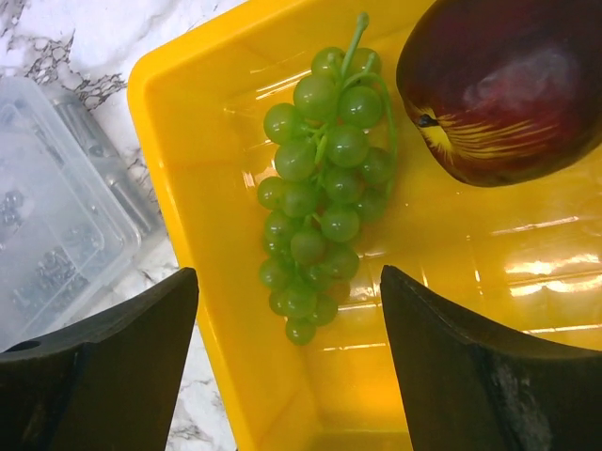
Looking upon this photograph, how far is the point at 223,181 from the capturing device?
201 millimetres

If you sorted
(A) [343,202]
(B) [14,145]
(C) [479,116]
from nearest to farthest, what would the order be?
(C) [479,116] < (A) [343,202] < (B) [14,145]

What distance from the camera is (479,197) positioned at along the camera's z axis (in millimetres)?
181

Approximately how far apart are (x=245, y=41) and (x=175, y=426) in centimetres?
28.7

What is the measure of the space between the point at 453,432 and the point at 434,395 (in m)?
0.011

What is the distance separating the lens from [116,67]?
247 millimetres

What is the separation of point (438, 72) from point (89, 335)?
124 millimetres

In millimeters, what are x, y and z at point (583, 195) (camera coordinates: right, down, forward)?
(127, -14, 165)

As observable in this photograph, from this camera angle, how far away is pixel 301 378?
9.00 inches

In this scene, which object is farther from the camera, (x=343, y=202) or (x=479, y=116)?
(x=343, y=202)

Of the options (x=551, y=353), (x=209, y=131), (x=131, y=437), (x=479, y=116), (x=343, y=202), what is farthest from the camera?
(x=209, y=131)

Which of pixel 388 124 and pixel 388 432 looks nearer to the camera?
pixel 388 124

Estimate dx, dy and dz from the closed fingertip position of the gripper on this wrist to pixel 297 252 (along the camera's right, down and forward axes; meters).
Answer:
(0.003, -0.008, 0.031)

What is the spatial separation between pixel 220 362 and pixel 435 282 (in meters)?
0.118

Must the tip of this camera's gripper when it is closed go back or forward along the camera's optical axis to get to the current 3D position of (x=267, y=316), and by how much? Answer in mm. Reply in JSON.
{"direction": "forward", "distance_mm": 63}

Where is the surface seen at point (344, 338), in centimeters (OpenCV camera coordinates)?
(2.5, 6.7, 22.1)

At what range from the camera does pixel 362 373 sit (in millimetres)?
221

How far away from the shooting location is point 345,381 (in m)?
0.226

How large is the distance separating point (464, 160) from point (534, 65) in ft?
0.120

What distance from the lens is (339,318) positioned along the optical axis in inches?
8.66

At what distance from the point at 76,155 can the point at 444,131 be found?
0.216m

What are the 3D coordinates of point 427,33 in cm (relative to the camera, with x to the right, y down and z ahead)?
(4.1, -6.5, 12.2)

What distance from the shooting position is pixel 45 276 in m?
0.306

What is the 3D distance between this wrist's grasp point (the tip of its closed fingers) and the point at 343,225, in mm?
40

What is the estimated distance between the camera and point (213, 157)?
19.9 centimetres

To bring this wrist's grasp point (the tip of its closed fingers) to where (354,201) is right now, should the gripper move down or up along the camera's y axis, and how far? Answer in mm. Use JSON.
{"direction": "up", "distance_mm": 32}

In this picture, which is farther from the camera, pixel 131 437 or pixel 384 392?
pixel 384 392
